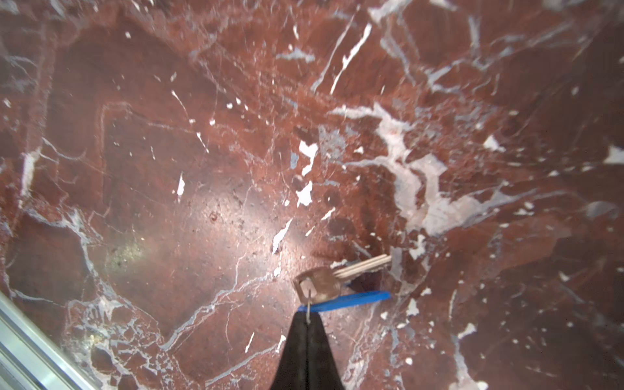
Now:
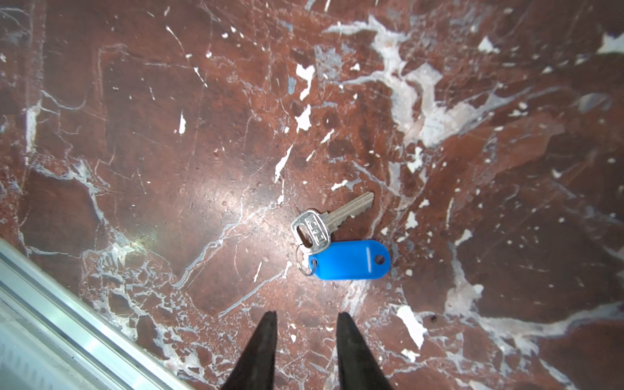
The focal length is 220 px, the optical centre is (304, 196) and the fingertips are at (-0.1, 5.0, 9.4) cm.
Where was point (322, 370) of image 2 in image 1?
out of view
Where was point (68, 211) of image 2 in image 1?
[57, 259]
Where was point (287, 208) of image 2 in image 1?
[284, 281]
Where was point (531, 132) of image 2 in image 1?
[537, 232]
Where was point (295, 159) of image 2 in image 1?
[294, 233]
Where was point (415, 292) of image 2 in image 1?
[415, 383]
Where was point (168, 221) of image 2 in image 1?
[160, 280]
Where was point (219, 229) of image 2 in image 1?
[211, 294]
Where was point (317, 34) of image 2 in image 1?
[322, 115]
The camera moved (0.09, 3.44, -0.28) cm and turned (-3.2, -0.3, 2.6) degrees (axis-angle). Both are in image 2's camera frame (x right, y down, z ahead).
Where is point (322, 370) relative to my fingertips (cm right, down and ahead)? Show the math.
Same point in image 1: out of view, so can't triangulate
Depth by eye ~ 15.3 cm
Right of the camera ~ 1.3 cm
Down from the camera ~ 11.3 cm
From the fingertips = (right, down, depth) - fingertips = (1.3, 11.3, 15.3) - (-0.1, 5.0, 9.4) = (1.4, 6.3, 5.9) cm
Between the fingers? no
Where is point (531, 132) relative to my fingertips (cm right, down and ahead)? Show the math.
Same point in image 1: (537, 232)
Lens distortion: small
Without the rotation = (537, 232) rotated by (3.2, 0.3, -2.6) degrees = (539, 209)
Parallax in y = 209 - 132 = 77 px
Pixels from centre = 209 - 196 = 13 px
Depth = (focal length * move down - pixels from centre * move ahead) / parallax = (220 * 3.44 - 13 * (-0.28)) / 77 = (756.8 - (-3.64)) / 77 = 760.44 / 77 = 9.9 cm
Right of the camera ~ 10.2 cm
Down from the camera ~ -2.7 cm
From the fingertips = (right, down, depth) - fingertips = (10.2, -2.7, 9.9) - (-0.1, 5.0, 9.4) = (10.3, -7.7, 0.5) cm
Between the fingers? no
